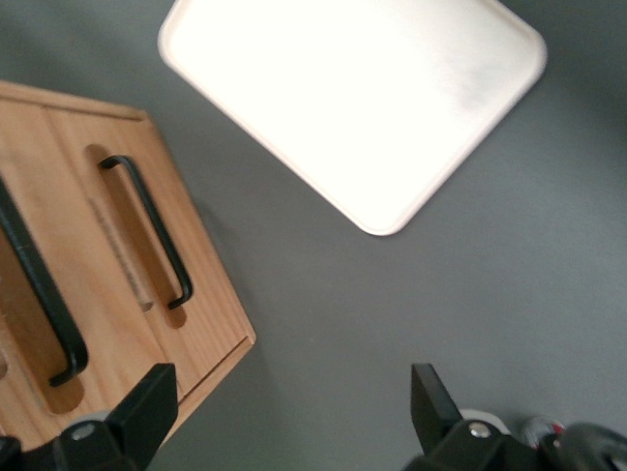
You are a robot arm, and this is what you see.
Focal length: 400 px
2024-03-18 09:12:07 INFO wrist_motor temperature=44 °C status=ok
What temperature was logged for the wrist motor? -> 44 °C
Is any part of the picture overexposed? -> Yes, the pale rounded rectangular object at the top is so bright that most of its surface detail is washed out.
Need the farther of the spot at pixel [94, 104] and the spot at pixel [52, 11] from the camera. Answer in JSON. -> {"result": "spot at pixel [52, 11]"}
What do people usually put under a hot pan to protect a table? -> A trivet
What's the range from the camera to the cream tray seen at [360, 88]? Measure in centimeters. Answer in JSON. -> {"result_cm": 45.6}
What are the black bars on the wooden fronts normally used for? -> Pulling them open
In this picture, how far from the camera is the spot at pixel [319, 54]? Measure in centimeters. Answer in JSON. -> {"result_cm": 45.9}
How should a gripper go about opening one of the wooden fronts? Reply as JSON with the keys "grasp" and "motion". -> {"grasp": "close the fingers around the middle of the black bar", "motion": "pull gently away from the wooden front"}
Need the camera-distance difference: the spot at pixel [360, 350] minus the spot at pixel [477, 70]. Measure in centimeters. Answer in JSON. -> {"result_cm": 9.7}
